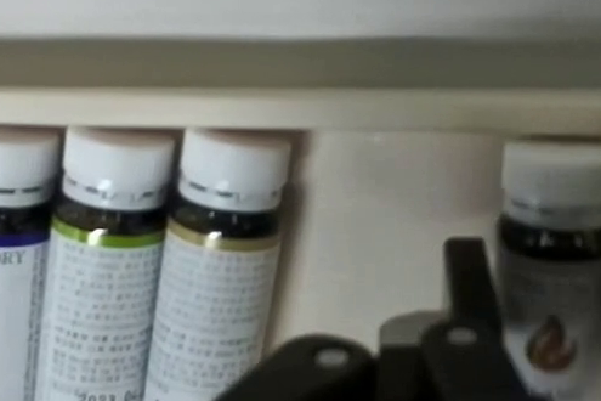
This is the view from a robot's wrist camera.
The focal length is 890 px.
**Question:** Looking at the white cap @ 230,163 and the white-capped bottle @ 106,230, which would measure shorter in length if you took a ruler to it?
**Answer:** The white cap.

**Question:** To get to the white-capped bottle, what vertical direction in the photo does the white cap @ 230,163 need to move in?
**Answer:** Down.

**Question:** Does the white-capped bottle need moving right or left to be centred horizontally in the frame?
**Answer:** Right.

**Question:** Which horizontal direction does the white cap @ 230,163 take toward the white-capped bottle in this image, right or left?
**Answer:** Left.

